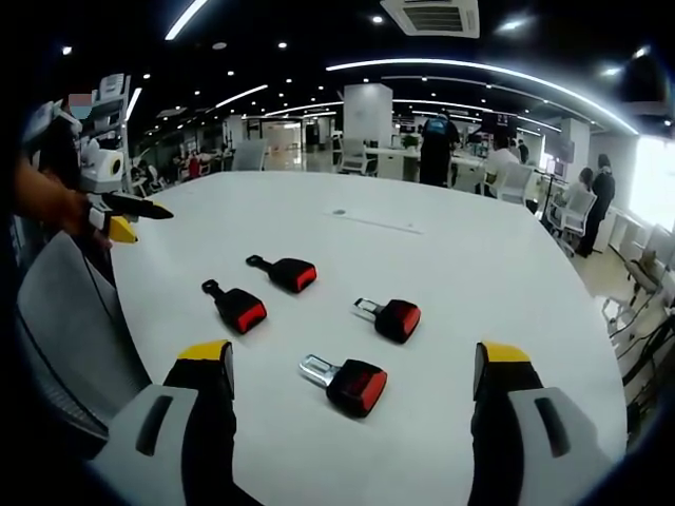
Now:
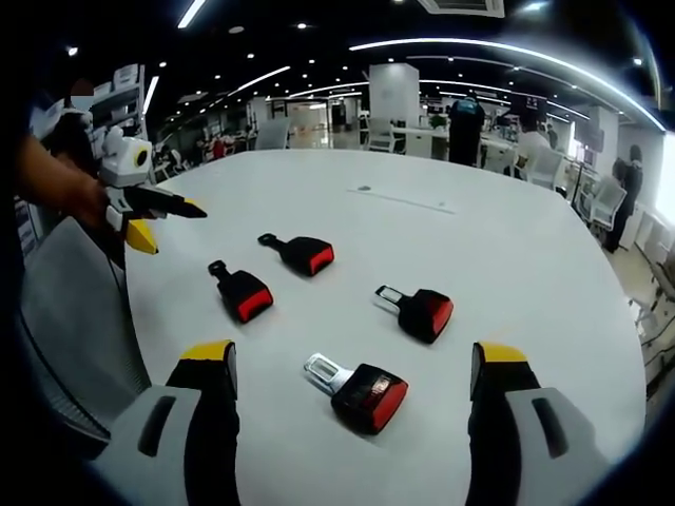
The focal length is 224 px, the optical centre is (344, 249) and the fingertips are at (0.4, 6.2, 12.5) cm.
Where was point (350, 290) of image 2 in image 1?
[333, 303]
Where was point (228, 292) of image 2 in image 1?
[226, 307]
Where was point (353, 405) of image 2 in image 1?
[344, 393]
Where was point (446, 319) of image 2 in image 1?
[415, 323]
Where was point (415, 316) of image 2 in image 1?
[388, 322]
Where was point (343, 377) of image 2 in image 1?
[333, 372]
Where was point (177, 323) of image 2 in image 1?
[177, 335]
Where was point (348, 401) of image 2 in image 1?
[339, 389]
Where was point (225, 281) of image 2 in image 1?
[220, 299]
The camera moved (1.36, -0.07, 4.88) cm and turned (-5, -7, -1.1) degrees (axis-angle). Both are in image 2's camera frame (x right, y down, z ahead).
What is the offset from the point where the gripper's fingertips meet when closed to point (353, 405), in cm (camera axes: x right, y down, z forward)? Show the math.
Match in image 1: (344, 393)
Lens distortion: too large to triangulate
Depth ~ 13.7 cm
Right of the camera ~ 0.7 cm
Down from the camera ~ 11.6 cm
From the fingertips = (right, down, depth) - fingertips = (0.7, 11.6, 13.7) - (0.4, 6.2, 12.5) = (0.3, 5.4, 1.2) cm
Is that point where the fingertips would close? no
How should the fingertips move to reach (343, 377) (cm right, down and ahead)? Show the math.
Match in image 1: (333, 372)
Lens distortion: large, but it mostly cancels out here
With the camera's turn undone = (333, 372) rotated by (5, 7, 1.1) degrees = (358, 348)
Shift in y = 348 - 377 = -29 px
Pixels from centre = 348 - 249 = 99 px
Depth = (focal length * move down - pixels from centre * move ahead) / shift = (224 * (-0.07) - 99 * 4.88) / (-29) = (-15.68 - 483.12) / (-29) = -498.8 / (-29) = 17.2 cm
Right of the camera ~ -0.1 cm
Down from the camera ~ 11.2 cm
From the fingertips = (right, down, depth) - fingertips = (-0.1, 11.2, 17.2) - (0.4, 6.2, 12.5) = (-0.5, 5.0, 4.7) cm
Is that point where the fingertips would close? no
